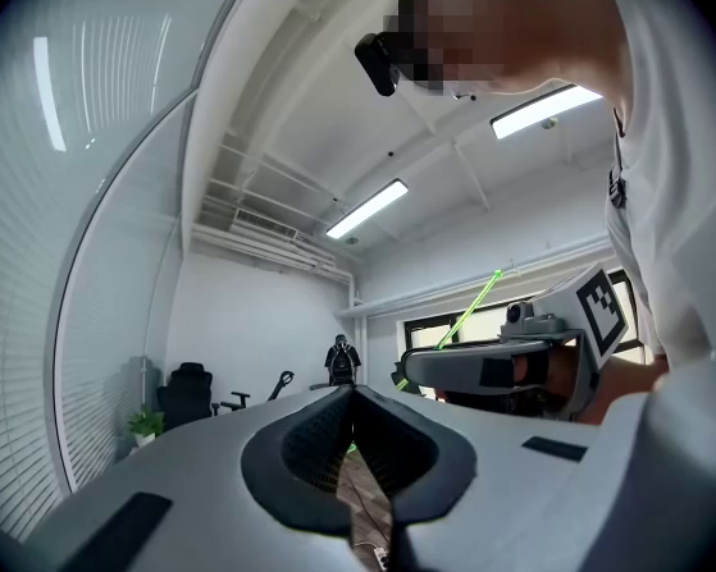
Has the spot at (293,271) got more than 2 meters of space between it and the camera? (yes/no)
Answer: Yes
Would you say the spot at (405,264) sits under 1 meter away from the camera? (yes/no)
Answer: No
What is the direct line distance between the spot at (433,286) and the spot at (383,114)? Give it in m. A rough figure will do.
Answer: 2.1
